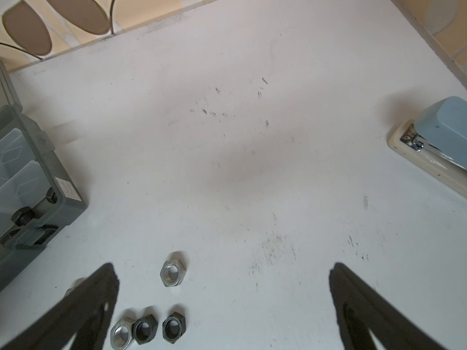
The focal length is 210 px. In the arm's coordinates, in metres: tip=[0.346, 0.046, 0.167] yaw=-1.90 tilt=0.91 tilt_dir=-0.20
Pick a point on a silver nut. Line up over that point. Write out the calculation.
Silver nut: at (174, 270)
Spot straight below the gripper: (246, 268)
Error right in the image ≈ -0.082 m
Error up in the image ≈ -0.003 m
Image right, in the arm's axes = (cos(yaw), sin(yaw)) = (cos(-1.90), sin(-1.90)) = (-0.323, -0.946)
Image up, in the arm's axes = (-sin(yaw), cos(yaw)) = (0.946, -0.323)
Move = error right × image right + error up × image up = -0.082 × (-0.323, -0.946) + (-0.003) × (0.946, -0.323) = (0.024, 0.079) m
New position = tip + move = (0.346, 0.046) + (0.024, 0.079) = (0.370, 0.125) m
Length of the move = √(0.024² + 0.079²) = 0.083 m
Already lined up (within 0.02 m)? 0.083 ≥ 0.02, so no
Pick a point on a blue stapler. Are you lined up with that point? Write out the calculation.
Blue stapler: at (456, 142)
Spot straight below the gripper: (246, 268)
Error right in the image ≈ 0.196 m
Error up in the image ≈ 0.098 m
Image right, in the arm's axes = (cos(yaw), sin(yaw)) = (cos(-1.90), sin(-1.90)) = (-0.323, -0.946)
Image up, in the arm's axes = (-sin(yaw), cos(yaw)) = (0.946, -0.323)
Move = error right × image right + error up × image up = 0.196 × (-0.323, -0.946) + 0.098 × (0.946, -0.323) = (0.029, -0.217) m
New position = tip + move = (0.346, 0.046) + (0.029, -0.217) = (0.375, -0.171) m
Length of the move = √(0.029² + (-0.217)²) = 0.219 m
Lined up (within 0.02 m)? 0.219 ≥ 0.02, so no
